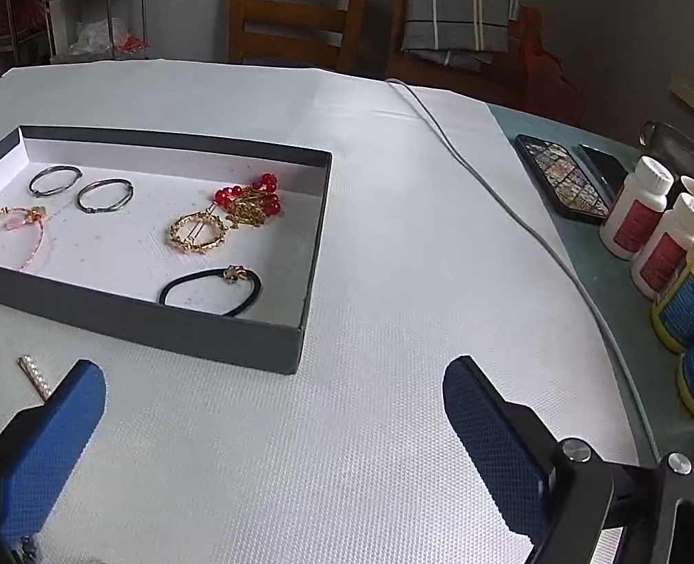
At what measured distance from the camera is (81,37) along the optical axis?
891 mm

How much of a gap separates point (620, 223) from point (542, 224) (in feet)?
0.274

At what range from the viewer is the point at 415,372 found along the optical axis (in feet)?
0.778

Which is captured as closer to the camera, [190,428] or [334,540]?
[334,540]

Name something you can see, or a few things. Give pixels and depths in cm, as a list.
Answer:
- white tablecloth (344, 485): 18.5 cm

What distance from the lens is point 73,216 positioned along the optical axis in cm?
27.0

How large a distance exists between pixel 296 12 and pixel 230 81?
2.416 ft

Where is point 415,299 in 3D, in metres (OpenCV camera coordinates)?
(0.045, 0.012, 0.276)

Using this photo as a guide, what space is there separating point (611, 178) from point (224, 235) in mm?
480

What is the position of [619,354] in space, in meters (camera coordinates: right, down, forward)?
(0.207, 0.057, 0.265)

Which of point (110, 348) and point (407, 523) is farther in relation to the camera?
point (110, 348)

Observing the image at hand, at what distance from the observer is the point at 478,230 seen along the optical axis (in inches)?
13.48

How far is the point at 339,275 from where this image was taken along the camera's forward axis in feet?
0.919

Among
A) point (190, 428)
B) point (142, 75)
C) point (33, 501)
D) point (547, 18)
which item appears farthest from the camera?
point (547, 18)

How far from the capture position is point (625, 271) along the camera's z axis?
343 mm

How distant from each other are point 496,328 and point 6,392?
30.3 cm

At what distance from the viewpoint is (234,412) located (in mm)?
200

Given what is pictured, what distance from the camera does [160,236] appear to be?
27.3 centimetres
